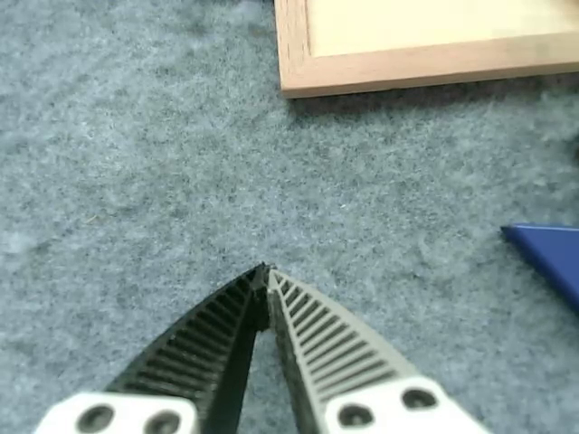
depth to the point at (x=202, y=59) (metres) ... 0.14
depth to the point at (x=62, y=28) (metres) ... 0.14
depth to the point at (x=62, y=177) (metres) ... 0.14
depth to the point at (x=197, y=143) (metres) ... 0.14
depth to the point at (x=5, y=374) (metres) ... 0.13
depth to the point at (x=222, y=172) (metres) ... 0.13
